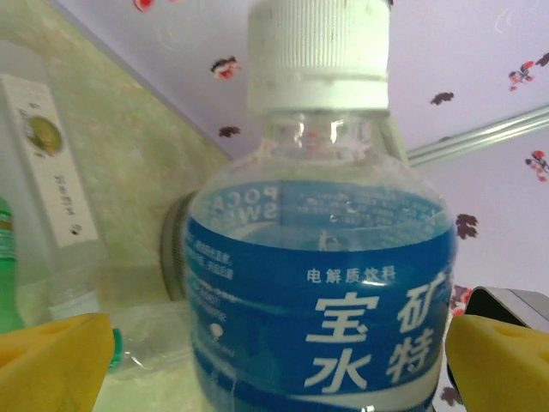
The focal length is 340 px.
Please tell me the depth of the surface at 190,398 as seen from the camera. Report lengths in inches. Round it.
The surface at 190,398 sits about 15 in away.
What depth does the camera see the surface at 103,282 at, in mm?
Close to 314 mm.
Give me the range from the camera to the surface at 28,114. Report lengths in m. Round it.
Roughly 0.23 m.
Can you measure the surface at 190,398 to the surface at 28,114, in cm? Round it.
Straight line: 32 cm.
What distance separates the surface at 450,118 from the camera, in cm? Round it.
It's roughly 69 cm from the lens.
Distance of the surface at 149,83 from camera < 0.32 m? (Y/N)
N
